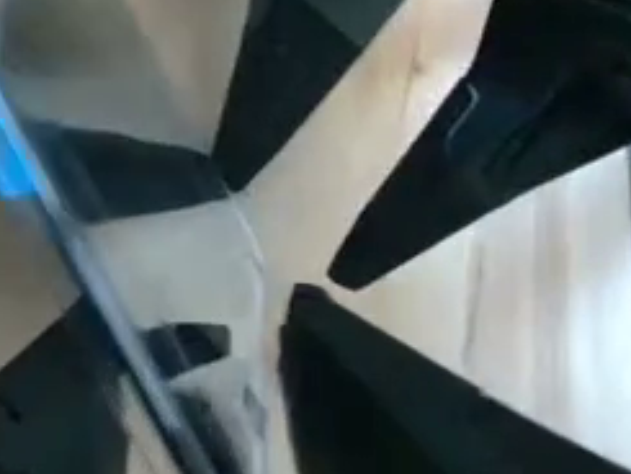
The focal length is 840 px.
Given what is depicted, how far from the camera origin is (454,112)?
186mm

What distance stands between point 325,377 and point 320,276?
0.515 feet

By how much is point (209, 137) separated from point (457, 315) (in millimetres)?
117

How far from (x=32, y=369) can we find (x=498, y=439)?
0.041 metres

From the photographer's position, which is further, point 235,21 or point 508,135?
point 235,21

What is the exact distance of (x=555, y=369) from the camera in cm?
34.1

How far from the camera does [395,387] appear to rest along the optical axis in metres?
0.081

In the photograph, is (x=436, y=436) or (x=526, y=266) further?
(x=526, y=266)

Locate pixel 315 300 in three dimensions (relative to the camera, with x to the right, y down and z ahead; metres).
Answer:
(0.000, 0.008, 0.106)

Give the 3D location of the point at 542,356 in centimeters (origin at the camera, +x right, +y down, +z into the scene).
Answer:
(8.1, 4.4, 33.7)

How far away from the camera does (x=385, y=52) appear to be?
31.6cm

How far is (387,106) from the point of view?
307 mm

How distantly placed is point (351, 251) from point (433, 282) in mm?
98

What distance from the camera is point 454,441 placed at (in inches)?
2.81

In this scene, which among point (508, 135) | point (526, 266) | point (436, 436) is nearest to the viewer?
point (436, 436)

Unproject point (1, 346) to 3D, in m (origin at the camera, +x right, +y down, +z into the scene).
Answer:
(-0.060, 0.021, 0.154)

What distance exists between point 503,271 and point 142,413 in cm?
26.3

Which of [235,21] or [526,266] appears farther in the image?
[526,266]

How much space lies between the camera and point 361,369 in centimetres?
8.4

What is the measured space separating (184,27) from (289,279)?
7.6 cm

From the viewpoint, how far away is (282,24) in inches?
8.15

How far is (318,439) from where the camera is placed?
0.094m

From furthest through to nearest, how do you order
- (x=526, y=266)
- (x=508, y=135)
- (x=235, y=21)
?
(x=526, y=266), (x=235, y=21), (x=508, y=135)
